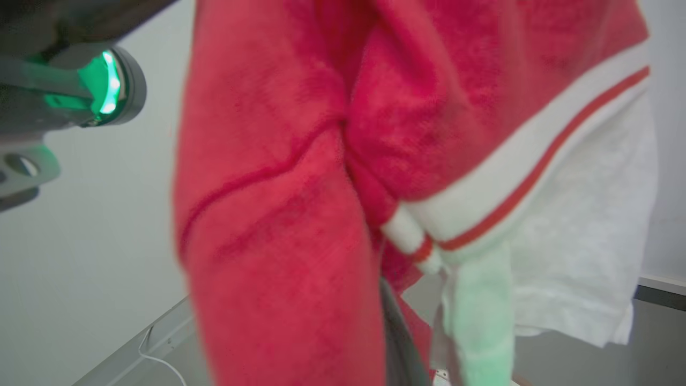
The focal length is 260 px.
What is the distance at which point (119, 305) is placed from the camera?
1.792ft

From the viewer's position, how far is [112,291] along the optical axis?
0.538 m

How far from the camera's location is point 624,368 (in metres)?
0.422

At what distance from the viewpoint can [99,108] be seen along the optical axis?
111mm

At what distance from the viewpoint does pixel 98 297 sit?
0.527 m

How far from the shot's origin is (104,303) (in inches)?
21.01

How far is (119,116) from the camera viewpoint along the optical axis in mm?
119

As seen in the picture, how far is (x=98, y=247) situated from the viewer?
517mm

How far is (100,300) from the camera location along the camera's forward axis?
0.529m
